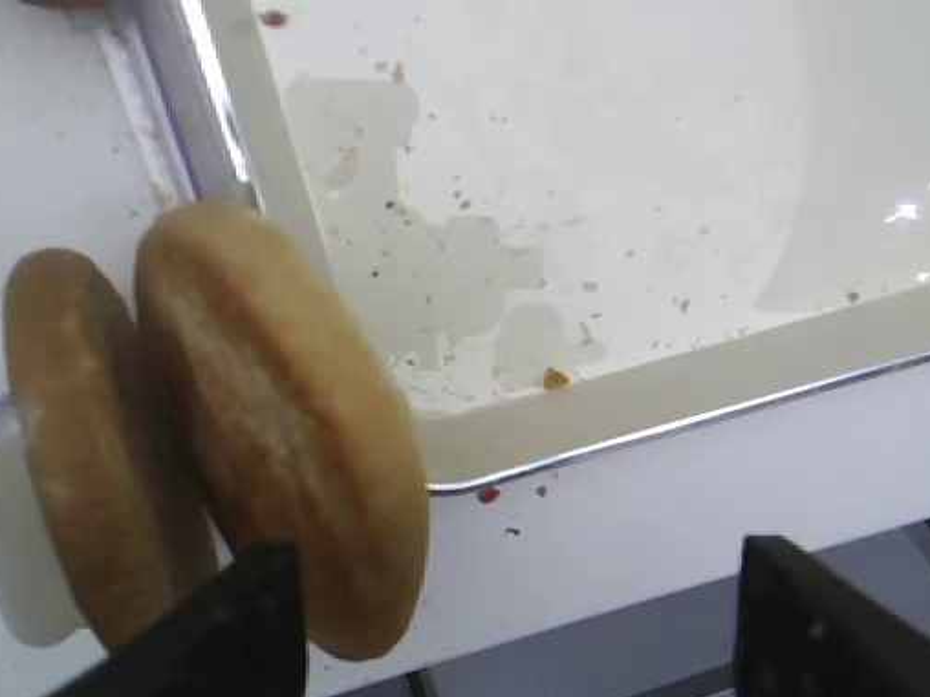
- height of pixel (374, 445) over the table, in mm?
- 90 mm
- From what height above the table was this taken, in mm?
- 217 mm
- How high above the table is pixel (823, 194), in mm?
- 0 mm
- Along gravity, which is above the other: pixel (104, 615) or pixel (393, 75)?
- Pixel (104, 615)
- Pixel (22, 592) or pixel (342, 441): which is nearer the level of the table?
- Pixel (22, 592)
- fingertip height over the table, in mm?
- 112 mm
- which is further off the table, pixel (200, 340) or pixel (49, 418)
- Pixel (49, 418)
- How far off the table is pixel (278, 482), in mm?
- 72 mm
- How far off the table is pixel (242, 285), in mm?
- 75 mm
